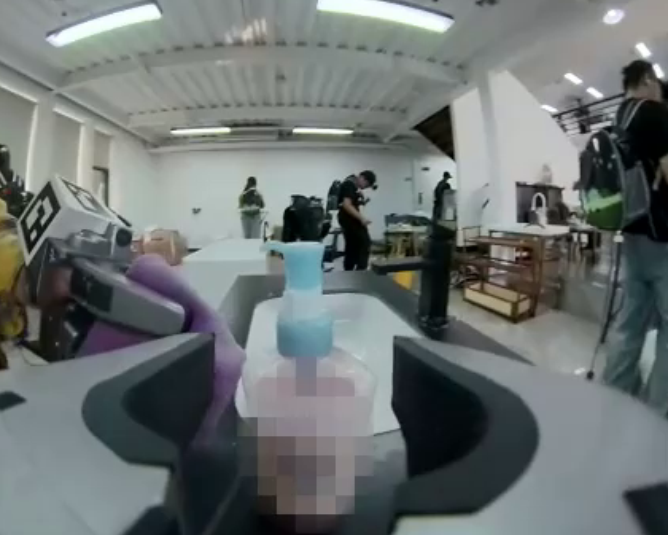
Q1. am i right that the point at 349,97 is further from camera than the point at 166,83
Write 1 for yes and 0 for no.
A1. 1

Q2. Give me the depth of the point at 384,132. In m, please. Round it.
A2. 4.5m

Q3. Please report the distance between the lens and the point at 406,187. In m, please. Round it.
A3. 4.9m

